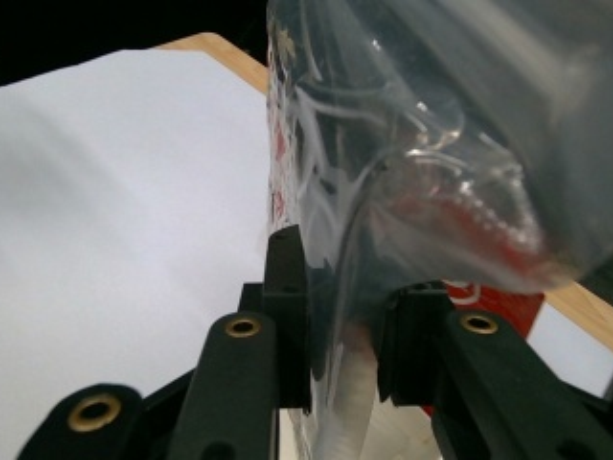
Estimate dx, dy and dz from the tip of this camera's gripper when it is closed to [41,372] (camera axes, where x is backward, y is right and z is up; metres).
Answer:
(-0.230, -0.229, -0.113)

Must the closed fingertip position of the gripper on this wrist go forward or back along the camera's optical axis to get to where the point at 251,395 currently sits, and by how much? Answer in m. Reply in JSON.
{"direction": "back", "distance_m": 0.055}

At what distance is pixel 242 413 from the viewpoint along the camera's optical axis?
0.054m

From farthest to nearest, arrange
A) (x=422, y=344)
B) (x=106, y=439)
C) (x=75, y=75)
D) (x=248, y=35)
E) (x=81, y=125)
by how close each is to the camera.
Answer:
(x=248, y=35), (x=75, y=75), (x=81, y=125), (x=422, y=344), (x=106, y=439)

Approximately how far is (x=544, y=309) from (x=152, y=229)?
434 millimetres

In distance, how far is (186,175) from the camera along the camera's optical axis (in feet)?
1.662

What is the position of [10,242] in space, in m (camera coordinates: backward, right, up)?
(-0.417, -0.302, -0.013)

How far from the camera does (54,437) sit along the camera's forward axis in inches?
2.04

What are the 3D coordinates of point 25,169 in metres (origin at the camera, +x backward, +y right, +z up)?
(-0.479, -0.328, 0.071)

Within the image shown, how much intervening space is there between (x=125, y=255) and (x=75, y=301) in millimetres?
64

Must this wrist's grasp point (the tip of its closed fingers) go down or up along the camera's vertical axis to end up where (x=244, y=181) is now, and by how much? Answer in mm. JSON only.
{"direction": "up", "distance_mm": 67}

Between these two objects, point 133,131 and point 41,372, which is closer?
point 41,372

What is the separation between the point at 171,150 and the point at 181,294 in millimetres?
212

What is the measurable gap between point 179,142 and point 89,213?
14.9 cm

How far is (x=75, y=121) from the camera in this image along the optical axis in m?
0.542

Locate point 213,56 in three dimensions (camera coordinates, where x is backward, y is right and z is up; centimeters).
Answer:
(-70.2, -15.7, 29.4)

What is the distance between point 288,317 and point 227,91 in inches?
23.84

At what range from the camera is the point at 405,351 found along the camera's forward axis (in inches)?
3.14

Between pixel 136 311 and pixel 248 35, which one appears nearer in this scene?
pixel 136 311

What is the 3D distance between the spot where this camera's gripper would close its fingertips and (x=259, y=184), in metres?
0.409

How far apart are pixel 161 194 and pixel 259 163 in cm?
12.8

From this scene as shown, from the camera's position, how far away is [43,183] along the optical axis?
471 millimetres

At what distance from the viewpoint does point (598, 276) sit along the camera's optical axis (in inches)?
54.61

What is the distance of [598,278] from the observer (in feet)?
4.539

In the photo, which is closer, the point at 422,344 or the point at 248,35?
the point at 422,344

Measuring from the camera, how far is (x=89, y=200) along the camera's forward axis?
46.4 centimetres

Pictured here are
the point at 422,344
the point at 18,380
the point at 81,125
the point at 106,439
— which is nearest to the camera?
the point at 106,439
